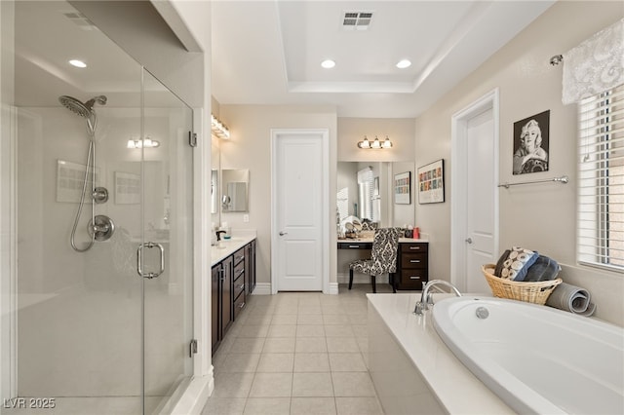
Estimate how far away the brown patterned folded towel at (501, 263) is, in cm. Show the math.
Endpoints: (507, 249), (497, 276)
Real span ~ 21.2 cm
Apparent span = sqrt((507 - 497)**2 + (276 - 249)**2) = 29 px
Focal length ~ 280 px
Depth = focal length * real span / apparent span = 280 * 21.2 / 29 = 204.7 cm
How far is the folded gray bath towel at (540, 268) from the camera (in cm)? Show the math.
Endpoints: (527, 270), (560, 270)
Real span ~ 21.0 cm
Apparent span = 560 - 527 = 33 px
Depth = focal length * real span / apparent span = 280 * 21.0 / 33 = 178.2 cm
